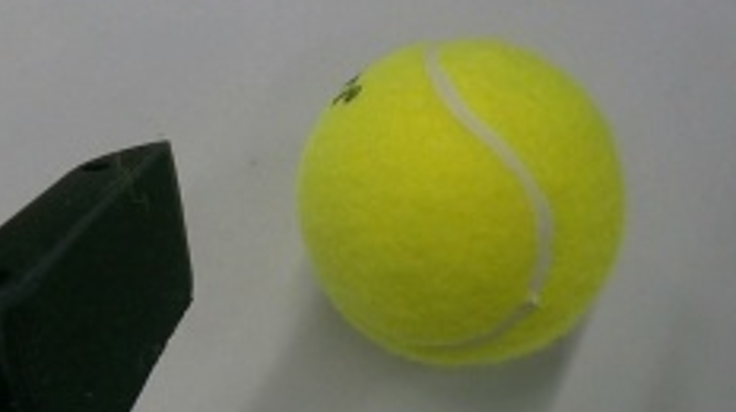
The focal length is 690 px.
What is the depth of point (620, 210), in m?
0.131
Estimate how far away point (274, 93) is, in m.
0.186
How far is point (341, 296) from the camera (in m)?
0.128
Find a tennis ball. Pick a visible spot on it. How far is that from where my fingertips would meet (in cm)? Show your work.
Where the fingertips would meet: at (465, 208), depth ~ 10.8 cm
Tennis ball: at (461, 169), depth ~ 11.2 cm
Forward = object depth - fingertip depth = 11.2 - 10.8 = 0.4 cm
Right of the fingertips ~ 0.0 cm
Down from the fingertips ~ -0.6 cm
Straight-line distance = sqrt(forward**2 + right**2 + down**2) = sqrt(0.4**2 + 0.0**2 + (-0.6)**2) = 0.7 cm
